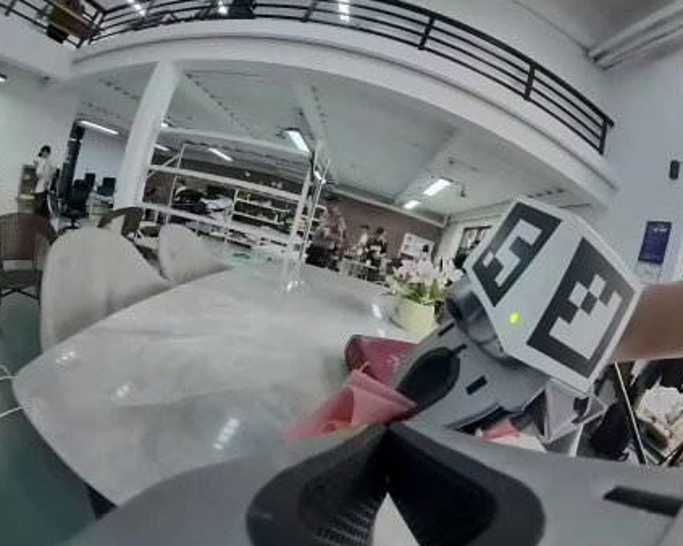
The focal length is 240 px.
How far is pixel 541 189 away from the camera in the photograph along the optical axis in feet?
9.697

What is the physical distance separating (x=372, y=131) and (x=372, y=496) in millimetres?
4109

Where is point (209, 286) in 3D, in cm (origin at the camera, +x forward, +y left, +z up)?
(53.6, 30.2, -2.6)

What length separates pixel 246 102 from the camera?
11.459 feet

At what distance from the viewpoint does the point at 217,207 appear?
95.87 inches

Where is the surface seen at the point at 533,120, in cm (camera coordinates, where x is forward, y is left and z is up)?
(187.8, -189.0, 166.4)

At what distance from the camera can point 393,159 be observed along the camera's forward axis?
411.5 cm

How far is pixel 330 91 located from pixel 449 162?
204.2 centimetres

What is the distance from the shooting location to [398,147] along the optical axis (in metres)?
3.702

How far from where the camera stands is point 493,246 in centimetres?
12.8

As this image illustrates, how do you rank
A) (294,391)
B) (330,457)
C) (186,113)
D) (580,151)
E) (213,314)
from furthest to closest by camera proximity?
(186,113), (580,151), (213,314), (294,391), (330,457)

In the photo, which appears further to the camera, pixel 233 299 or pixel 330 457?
pixel 233 299

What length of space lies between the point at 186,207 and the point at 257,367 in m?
2.770

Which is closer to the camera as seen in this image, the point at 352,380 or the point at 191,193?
the point at 352,380

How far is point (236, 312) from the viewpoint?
0.444 metres

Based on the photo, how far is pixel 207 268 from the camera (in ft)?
3.618

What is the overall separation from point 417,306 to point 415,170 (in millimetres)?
4299

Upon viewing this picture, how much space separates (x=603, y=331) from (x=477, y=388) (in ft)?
0.238

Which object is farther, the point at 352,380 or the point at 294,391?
the point at 294,391

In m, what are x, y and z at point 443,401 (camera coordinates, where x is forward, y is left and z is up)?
(0.126, -0.060, -0.077)

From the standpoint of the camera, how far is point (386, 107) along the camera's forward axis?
278.3 cm

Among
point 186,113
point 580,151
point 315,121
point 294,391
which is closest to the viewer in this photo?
point 294,391

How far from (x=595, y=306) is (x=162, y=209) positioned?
3149 mm
